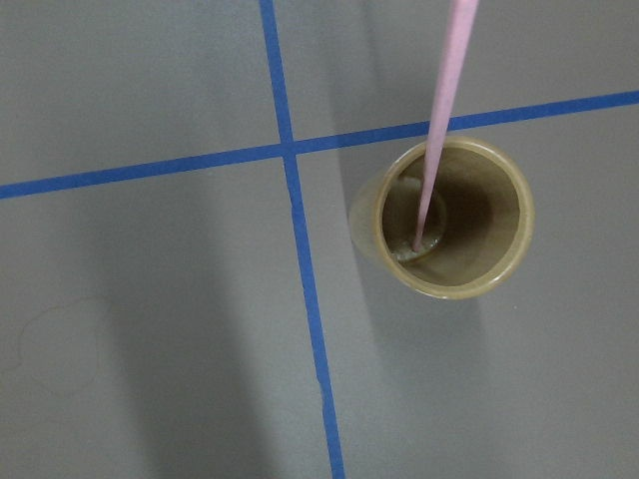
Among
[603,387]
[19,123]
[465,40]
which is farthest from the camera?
[603,387]

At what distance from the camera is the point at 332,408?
36.4 centimetres

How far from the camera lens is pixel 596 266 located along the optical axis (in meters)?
0.365

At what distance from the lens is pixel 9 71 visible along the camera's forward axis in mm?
341

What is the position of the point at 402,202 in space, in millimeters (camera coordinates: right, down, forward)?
(62, -27, 351)

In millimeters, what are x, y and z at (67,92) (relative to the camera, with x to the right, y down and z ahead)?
(-189, -109, 343)

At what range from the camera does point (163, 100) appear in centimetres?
34.6

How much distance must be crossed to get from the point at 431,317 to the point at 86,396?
0.275m

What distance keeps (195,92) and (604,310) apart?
36.2cm

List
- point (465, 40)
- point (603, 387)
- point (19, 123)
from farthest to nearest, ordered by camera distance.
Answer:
point (603, 387) → point (19, 123) → point (465, 40)

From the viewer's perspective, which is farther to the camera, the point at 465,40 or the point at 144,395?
the point at 144,395

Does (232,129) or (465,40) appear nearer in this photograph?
(465,40)

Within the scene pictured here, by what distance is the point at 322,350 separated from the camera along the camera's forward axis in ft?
1.184

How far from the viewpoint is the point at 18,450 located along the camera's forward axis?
1.174 feet

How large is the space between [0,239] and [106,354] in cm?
11.8

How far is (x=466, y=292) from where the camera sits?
0.749 feet

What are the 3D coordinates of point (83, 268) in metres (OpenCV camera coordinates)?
(-0.181, 0.024, 0.352)

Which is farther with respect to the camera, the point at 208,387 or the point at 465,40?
the point at 208,387

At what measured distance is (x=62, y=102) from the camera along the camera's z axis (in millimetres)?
344

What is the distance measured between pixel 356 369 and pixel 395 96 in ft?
0.702

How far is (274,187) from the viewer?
13.89 inches

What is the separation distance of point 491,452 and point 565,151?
246 millimetres

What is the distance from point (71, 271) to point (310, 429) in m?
0.221
